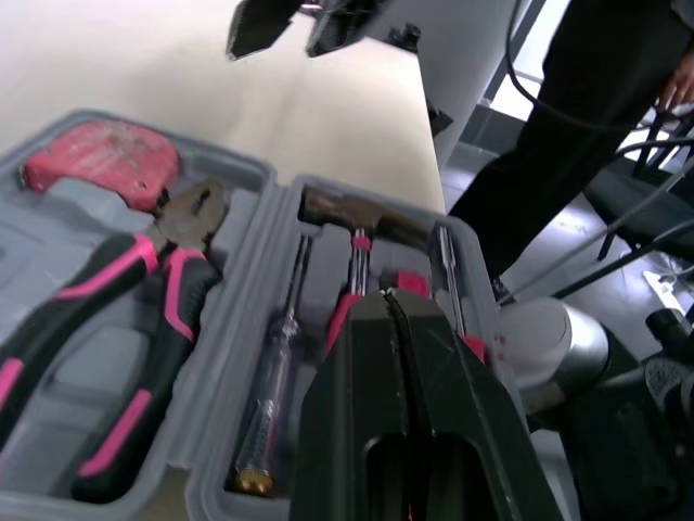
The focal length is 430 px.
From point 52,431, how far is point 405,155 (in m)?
0.303

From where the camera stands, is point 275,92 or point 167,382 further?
point 275,92

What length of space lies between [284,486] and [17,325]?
0.101 metres

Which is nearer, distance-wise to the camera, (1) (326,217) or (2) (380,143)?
(1) (326,217)

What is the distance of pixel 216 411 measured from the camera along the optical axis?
136 millimetres

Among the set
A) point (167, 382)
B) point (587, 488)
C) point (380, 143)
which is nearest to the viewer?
point (167, 382)

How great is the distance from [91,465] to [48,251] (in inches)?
3.46

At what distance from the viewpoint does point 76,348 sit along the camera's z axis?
146 mm

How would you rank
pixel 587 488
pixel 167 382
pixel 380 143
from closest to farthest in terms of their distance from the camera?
1. pixel 167 382
2. pixel 587 488
3. pixel 380 143

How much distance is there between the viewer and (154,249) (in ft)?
0.574

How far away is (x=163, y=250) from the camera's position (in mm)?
180

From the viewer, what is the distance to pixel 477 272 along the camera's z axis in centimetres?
23.0

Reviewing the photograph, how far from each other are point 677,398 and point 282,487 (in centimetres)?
24.0

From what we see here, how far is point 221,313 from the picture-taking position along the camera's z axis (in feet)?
0.533

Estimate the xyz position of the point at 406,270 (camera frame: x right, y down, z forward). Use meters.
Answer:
(0.028, 0.005, 0.225)

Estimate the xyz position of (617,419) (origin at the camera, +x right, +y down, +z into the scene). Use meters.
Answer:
(0.173, 0.103, 0.277)

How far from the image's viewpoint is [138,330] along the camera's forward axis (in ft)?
0.529

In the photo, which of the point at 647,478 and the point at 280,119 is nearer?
the point at 647,478

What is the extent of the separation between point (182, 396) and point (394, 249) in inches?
5.33

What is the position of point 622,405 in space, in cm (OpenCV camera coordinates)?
(17.8, 9.5, 27.9)

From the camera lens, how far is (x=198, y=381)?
0.141 metres

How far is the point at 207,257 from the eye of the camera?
0.624 feet

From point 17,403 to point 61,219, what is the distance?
0.085 metres
